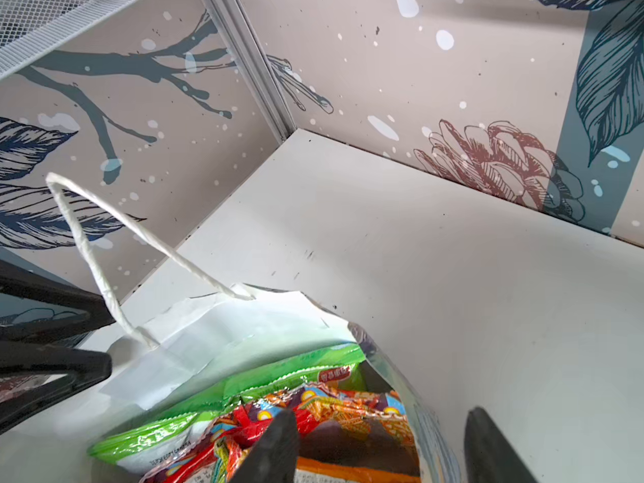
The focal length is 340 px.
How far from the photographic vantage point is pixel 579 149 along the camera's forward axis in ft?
1.186

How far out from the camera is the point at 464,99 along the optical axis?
0.429 metres

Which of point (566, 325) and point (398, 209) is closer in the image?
point (566, 325)

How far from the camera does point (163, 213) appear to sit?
27.51 inches

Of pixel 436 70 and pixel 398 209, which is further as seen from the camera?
pixel 398 209

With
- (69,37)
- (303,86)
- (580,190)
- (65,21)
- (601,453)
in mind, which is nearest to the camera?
(601,453)

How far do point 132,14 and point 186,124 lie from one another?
0.164 metres

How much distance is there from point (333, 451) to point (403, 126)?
455 mm

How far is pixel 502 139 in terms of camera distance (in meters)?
0.428

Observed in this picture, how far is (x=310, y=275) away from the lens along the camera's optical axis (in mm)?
524

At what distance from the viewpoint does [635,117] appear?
29.9cm

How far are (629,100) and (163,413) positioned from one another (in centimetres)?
47.3

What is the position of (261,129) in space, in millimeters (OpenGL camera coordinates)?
(-123, 226, -765)

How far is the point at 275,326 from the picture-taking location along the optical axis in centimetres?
22.9

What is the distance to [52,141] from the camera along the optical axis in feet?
1.809

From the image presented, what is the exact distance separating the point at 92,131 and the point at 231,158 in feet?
0.759

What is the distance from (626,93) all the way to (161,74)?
651mm

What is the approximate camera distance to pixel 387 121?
0.560 meters

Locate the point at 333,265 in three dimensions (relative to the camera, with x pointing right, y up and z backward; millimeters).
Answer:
(22, -33, -520)

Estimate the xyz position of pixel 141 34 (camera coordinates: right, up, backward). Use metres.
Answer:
(-0.267, 0.293, -0.566)

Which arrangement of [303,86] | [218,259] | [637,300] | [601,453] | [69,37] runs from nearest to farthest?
[601,453], [637,300], [69,37], [218,259], [303,86]

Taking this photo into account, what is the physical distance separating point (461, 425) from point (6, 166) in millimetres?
648
